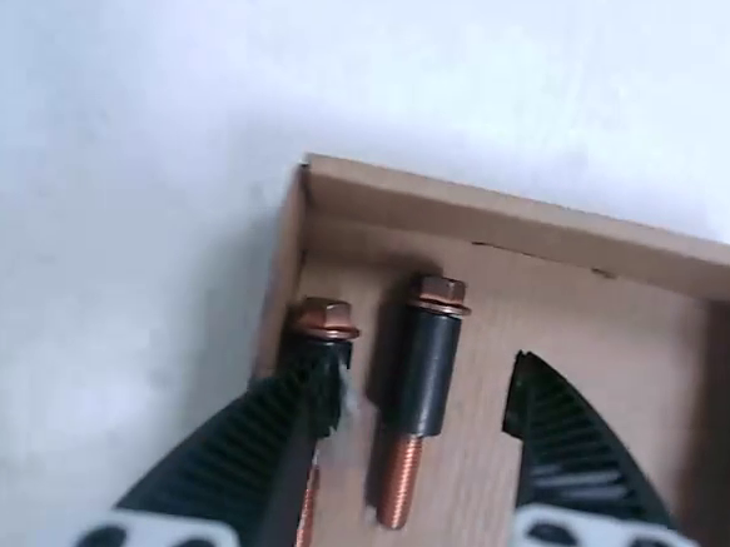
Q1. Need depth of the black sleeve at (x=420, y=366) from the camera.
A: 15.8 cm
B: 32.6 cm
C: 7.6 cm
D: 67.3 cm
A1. A

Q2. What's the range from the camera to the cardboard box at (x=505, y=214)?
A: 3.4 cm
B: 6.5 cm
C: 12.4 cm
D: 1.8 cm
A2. C

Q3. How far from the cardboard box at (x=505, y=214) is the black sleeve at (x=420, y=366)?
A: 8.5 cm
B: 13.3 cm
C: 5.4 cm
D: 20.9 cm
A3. C

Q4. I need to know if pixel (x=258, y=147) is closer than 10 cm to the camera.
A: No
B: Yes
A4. A

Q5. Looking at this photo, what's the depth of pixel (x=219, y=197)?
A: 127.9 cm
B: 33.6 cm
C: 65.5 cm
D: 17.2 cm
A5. D

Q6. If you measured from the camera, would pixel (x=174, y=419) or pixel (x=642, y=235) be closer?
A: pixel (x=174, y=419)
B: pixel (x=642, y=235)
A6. B

